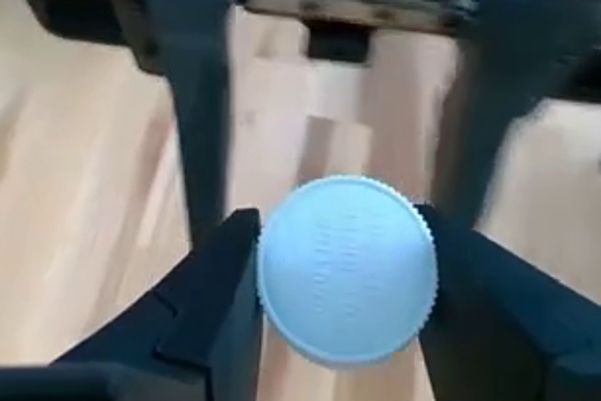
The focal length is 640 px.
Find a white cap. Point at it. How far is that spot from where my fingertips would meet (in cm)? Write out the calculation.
Where the fingertips would meet: at (340, 233), depth ~ 10.9 cm
White cap: at (348, 260), depth ~ 8.9 cm
Ahead = object depth - fingertip depth = 8.9 - 10.9 = -2.0 cm
Right of the fingertips ~ -0.1 cm
Down from the fingertips ~ 0.1 cm
Total distance = sqrt(ahead**2 + right**2 + down**2) = sqrt((-2.0)**2 + (-0.1)**2 + 0.1**2) = 2.0 cm
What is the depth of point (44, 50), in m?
0.45
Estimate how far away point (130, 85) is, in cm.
44.2
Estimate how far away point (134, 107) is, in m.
0.43
